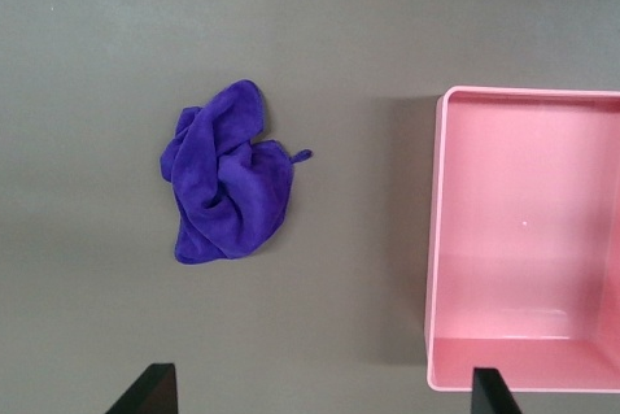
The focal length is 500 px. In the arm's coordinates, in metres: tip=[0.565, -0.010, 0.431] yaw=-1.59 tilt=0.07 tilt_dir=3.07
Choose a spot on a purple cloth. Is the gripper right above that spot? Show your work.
Purple cloth: at (231, 182)
Where the gripper would land: (350, 177)
Error right in the picture ≈ -0.130 m
Error up in the picture ≈ 0.003 m
Picture right, in the arm's axes = (cos(yaw), sin(yaw)) = (cos(-1.59), sin(-1.59)) = (-0.019, -1.000)
Picture up, in the arm's axes = (-sin(yaw), cos(yaw)) = (1.000, -0.019)
Move = error right × picture right + error up × picture up = -0.130 × (-0.019, -1.000) + 0.003 × (1.000, -0.019) = (0.005, 0.130) m
Goal = tip + move = (0.565, -0.010) + (0.005, 0.130) = (0.570, 0.120) m
Length of the move = √(0.005² + 0.130²) = 0.130 m
Lined up (within 0.02 m)? 0.130 ≥ 0.02, so no
